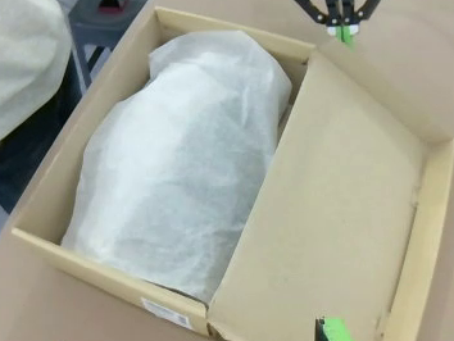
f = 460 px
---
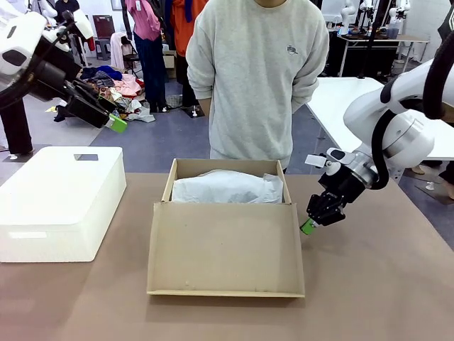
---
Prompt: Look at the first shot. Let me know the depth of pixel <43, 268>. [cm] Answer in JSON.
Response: {"answer_cm": 52.2}

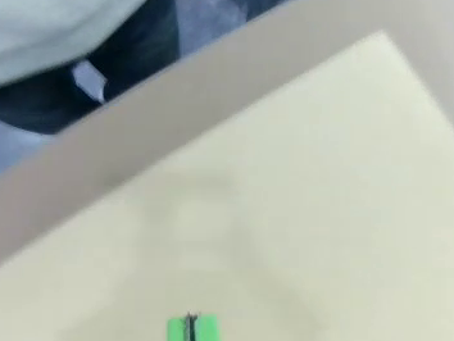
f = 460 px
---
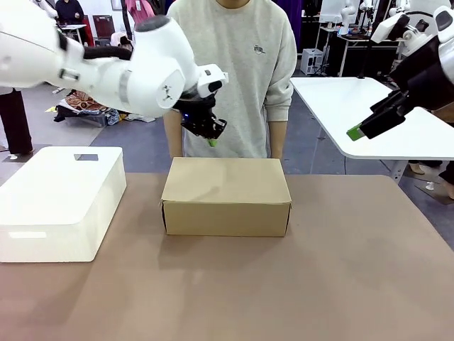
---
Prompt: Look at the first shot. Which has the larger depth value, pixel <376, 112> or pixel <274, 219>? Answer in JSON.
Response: {"answer": "pixel <376, 112>"}

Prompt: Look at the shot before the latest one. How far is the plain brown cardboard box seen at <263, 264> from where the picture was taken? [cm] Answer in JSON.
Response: {"answer_cm": 25.6}

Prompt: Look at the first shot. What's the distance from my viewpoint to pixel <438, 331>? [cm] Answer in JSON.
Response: {"answer_cm": 47.2}

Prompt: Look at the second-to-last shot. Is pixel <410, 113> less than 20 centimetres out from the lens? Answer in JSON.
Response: {"answer": false}

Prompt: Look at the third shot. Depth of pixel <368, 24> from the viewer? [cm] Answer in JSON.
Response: {"answer_cm": 43.1}

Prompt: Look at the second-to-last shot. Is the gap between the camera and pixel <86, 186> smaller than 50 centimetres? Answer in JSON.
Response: {"answer": true}

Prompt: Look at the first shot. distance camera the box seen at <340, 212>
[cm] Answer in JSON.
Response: {"answer_cm": 45.6}

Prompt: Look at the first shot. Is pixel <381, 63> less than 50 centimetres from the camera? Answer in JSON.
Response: {"answer": false}

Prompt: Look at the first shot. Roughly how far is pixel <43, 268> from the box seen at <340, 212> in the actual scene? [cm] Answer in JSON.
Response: {"answer_cm": 35.1}

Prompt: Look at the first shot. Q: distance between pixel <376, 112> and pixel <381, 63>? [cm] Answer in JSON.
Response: {"answer_cm": 18.2}

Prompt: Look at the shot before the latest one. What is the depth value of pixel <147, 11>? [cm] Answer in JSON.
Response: {"answer_cm": 53.8}

